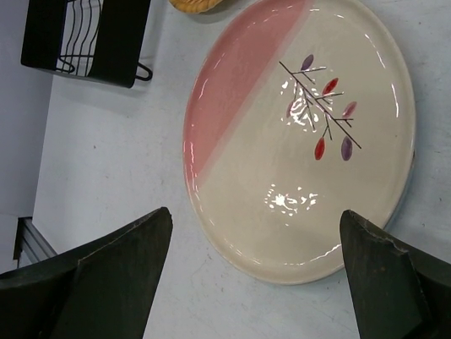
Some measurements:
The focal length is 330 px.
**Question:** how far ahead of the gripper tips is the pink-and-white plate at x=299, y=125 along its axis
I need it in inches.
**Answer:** 3.8 inches more.

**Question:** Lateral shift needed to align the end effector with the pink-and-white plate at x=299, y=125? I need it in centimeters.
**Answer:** It comes to 2.7 centimeters right.

